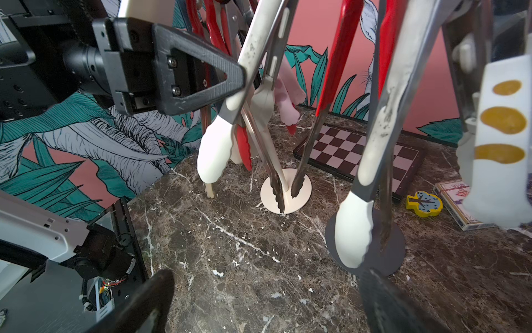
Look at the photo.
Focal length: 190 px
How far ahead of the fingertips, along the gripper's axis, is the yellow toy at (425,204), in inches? 9.5 inches
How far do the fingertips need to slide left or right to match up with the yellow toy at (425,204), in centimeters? right: 31.8 centimeters
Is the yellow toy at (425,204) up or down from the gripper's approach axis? down
